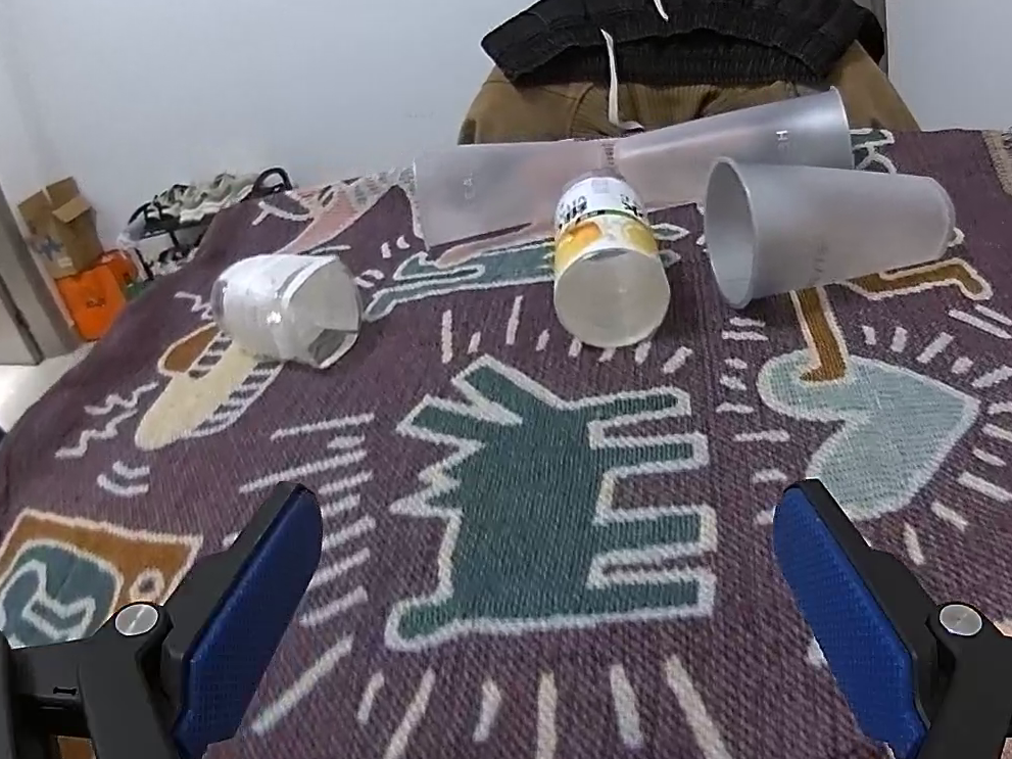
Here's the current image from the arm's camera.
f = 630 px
[request] Which side of the white-wrapped cup at (286, 310) is the frosted cup at (822, 228) on, right or left?
[reply] right
[request] The white-wrapped cup at (286, 310) sits toward which compass direction, east or west, if this photo was taken with the camera level and looking south?
[reply] east
[request] Camera's view: is leftward or rightward the way to push the frosted cup at (822, 228) so it ends up touching the yellow-labelled cup at (607, 269)?
[reply] leftward
